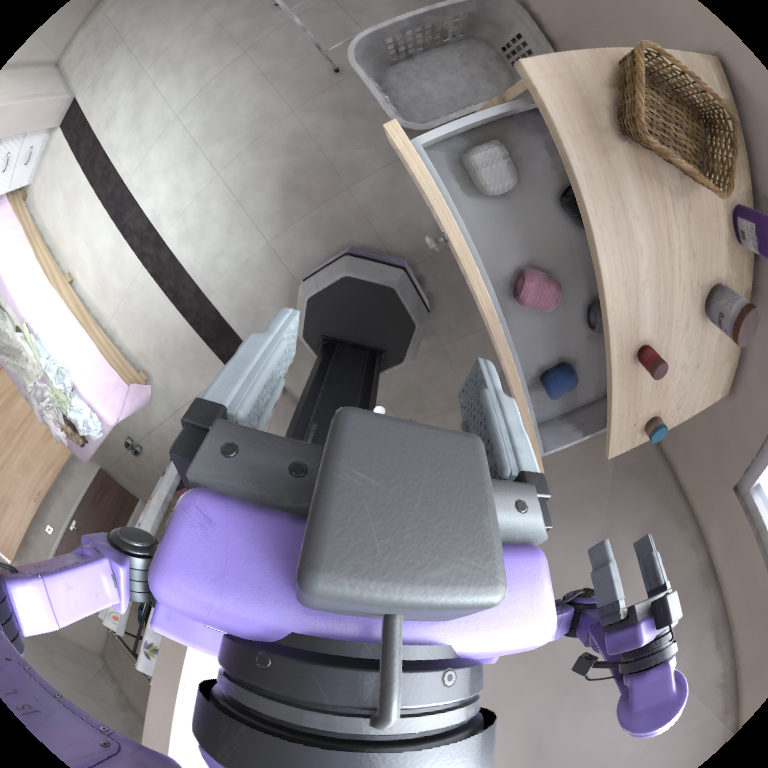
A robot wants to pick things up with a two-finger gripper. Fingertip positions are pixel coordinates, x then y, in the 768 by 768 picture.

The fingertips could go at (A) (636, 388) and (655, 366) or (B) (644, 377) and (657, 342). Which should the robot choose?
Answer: B

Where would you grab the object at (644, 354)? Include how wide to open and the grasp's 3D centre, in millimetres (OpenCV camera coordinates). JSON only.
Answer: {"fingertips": [[641, 372], [661, 349]], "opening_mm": 56, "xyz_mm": [455, -39, 364]}

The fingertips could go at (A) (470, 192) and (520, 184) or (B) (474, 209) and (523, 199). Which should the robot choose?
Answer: A

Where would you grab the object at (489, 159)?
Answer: [[463, 177], [512, 157]]

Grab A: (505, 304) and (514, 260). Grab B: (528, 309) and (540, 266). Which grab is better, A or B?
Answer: B

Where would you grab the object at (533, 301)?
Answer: [[526, 309], [545, 267]]

